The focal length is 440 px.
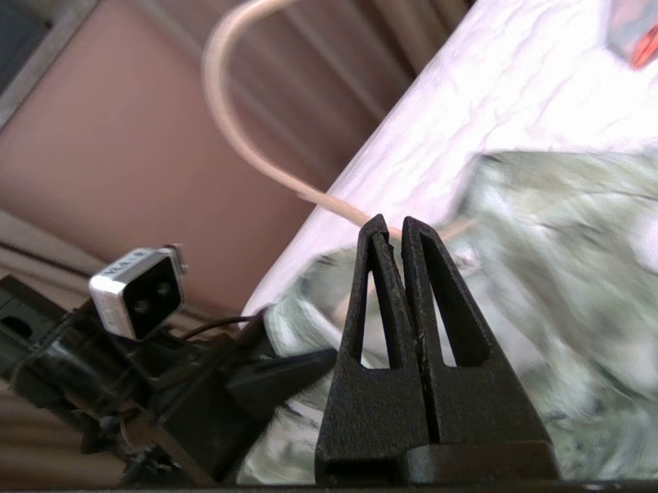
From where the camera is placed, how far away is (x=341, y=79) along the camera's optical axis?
1.675 meters

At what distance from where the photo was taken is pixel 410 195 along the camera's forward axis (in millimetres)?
772

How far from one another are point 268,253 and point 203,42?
0.808 m

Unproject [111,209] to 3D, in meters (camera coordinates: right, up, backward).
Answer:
(-0.719, 0.121, -1.532)

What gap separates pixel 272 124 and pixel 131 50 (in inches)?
20.52

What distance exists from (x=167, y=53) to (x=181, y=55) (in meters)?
0.039

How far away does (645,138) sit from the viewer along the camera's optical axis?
55.3 centimetres

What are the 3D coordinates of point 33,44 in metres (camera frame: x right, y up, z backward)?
(-0.798, 0.548, -1.266)

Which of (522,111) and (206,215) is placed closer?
(522,111)

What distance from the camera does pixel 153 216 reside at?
62.76 inches

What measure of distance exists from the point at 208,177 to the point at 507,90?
44.32 inches

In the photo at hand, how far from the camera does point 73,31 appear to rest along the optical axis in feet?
4.169

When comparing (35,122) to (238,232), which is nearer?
(35,122)

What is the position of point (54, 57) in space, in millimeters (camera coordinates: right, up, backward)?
(-754, 523, -1283)

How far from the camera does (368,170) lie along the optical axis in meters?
0.891

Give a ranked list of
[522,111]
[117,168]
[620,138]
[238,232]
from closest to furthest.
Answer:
[620,138] < [522,111] < [117,168] < [238,232]

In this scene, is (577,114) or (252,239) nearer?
(577,114)

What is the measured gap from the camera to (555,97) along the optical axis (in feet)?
2.231

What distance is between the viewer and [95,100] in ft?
4.500

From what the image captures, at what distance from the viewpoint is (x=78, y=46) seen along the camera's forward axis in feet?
4.242

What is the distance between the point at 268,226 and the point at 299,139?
36.4 cm

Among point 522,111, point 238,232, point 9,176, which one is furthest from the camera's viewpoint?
point 238,232

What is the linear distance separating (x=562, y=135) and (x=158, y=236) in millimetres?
1375
